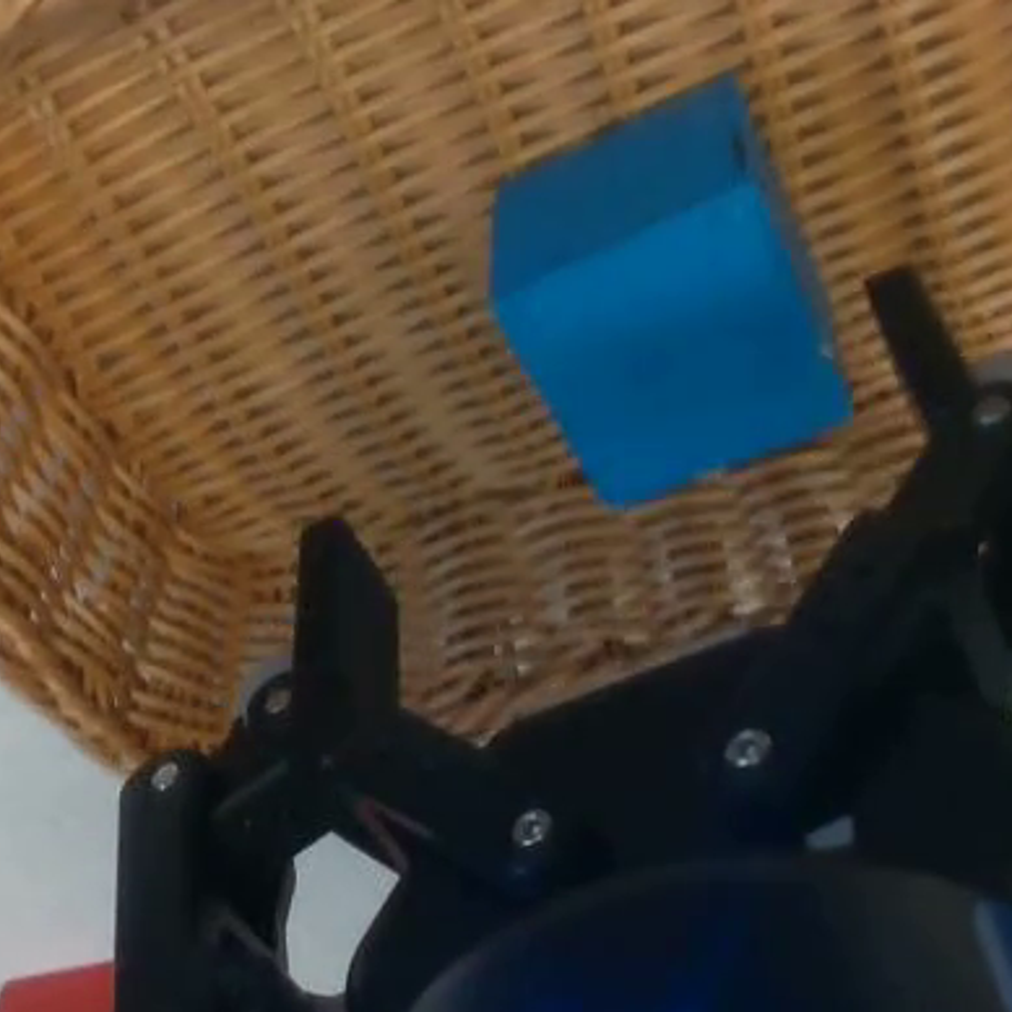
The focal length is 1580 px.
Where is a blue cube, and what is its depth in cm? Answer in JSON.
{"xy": [669, 290], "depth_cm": 27.5}
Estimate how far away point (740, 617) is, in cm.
32.7
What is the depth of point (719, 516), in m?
0.34
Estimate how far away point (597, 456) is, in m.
0.30
